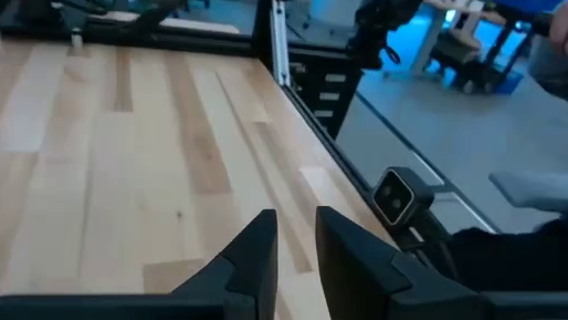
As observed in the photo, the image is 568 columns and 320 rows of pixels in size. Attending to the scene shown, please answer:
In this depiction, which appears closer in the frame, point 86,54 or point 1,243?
point 1,243

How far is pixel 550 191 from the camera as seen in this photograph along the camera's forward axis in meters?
0.71

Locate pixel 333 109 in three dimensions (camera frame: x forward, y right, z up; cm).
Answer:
(80.8, 10.8, 11.3)

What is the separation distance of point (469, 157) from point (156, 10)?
2596mm

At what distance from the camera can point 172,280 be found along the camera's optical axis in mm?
260

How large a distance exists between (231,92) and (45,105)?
24.6cm

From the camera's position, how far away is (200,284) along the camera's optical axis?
61 mm

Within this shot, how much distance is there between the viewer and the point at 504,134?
3230 millimetres

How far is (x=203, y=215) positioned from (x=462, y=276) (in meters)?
0.24

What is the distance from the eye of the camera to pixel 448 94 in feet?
12.43

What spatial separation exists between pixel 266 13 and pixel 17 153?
0.46 metres

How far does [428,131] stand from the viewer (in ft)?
9.43

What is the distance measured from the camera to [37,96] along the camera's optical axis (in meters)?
0.40

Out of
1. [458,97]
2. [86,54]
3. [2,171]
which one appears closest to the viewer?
[2,171]

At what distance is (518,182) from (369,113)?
7.235ft

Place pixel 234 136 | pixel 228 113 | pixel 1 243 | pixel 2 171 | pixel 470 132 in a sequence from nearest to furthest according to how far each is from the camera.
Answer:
pixel 1 243, pixel 2 171, pixel 234 136, pixel 228 113, pixel 470 132

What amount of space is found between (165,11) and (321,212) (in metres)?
0.58

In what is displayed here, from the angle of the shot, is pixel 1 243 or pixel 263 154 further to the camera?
pixel 263 154

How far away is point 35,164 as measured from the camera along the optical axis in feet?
1.03

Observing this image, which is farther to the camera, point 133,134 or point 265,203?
point 133,134

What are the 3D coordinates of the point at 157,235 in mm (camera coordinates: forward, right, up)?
(289, -104, -62)

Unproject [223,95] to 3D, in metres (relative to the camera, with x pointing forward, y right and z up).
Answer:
(0.522, -0.089, 0.094)

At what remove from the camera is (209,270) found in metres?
0.07
